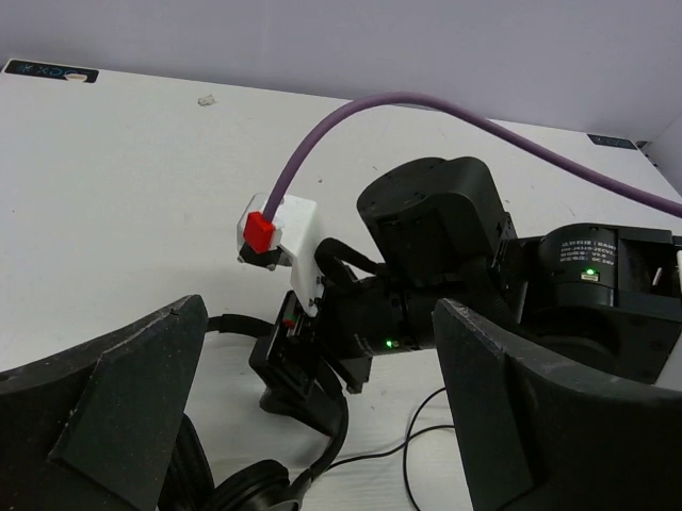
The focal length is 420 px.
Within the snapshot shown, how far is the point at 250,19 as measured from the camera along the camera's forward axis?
1.926ft

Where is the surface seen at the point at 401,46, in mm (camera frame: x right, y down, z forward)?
(106, -331, 645)

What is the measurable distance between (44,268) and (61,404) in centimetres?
40.2

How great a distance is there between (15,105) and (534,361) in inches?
26.06

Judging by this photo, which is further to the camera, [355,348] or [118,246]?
[118,246]

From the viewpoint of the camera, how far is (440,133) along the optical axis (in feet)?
2.286

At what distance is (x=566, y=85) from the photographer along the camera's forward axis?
73.7cm

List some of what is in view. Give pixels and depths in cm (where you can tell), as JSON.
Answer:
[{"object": "ear cup", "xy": [250, 492], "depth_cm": 28.0}, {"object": "cord", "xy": [426, 430]}, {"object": "headband", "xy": [338, 437], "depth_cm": 33.6}]

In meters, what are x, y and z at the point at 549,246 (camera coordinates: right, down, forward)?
(0.124, -0.008, 0.238)

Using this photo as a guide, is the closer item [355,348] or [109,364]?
[109,364]

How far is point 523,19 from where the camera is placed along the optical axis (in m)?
0.634

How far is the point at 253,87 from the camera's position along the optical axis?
2.194 feet

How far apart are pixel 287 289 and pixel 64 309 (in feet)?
0.688

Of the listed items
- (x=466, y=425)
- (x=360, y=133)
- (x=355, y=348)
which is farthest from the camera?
(x=360, y=133)

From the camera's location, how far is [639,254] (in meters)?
0.218

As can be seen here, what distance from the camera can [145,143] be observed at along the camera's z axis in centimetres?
53.6

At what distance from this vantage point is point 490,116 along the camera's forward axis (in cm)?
76.9

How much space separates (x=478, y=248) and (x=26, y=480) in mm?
198
